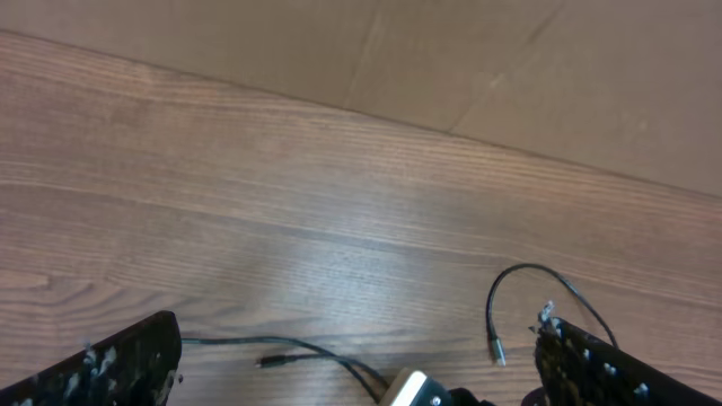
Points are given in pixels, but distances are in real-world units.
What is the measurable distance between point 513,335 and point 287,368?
0.267 m

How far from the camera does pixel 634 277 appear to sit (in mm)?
497

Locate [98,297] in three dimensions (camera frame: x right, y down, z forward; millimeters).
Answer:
(-259, 91, 356)

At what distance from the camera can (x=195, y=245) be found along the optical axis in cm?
38.9

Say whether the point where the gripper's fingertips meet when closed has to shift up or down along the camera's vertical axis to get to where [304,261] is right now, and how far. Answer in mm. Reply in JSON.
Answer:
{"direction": "down", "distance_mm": 30}

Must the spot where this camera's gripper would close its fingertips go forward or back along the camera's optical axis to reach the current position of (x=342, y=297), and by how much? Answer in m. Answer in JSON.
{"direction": "forward", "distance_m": 0.312}

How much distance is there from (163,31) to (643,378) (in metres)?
0.457

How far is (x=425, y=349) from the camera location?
411 millimetres

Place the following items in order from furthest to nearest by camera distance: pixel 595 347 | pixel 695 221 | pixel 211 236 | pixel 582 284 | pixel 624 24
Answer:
pixel 695 221 > pixel 582 284 > pixel 211 236 > pixel 624 24 > pixel 595 347

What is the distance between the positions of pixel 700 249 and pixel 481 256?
0.359 meters

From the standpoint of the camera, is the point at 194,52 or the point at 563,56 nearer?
the point at 563,56

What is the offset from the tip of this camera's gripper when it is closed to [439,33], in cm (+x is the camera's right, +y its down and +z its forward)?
(7.1, -19.1, 24.1)

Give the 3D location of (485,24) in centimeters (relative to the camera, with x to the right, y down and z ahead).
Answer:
(10.8, -15.8, 32.0)

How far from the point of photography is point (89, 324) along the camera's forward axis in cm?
34.8

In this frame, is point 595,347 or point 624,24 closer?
point 595,347

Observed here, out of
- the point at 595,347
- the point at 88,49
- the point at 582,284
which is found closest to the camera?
the point at 595,347

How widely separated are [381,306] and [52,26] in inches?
18.52

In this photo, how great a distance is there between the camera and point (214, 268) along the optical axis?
0.387 meters

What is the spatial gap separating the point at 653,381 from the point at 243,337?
1.221 ft

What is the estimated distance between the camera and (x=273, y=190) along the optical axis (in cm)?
42.4

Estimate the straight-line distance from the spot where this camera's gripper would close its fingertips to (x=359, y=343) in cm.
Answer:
32.4

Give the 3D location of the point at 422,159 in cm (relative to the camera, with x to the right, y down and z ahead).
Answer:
(7.7, -5.8, 47.8)

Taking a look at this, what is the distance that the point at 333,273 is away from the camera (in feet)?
1.353

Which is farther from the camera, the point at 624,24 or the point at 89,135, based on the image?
the point at 89,135

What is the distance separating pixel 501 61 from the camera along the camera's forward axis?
14.20 inches

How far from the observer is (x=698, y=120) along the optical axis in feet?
1.331

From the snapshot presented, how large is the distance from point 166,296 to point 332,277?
17.0cm
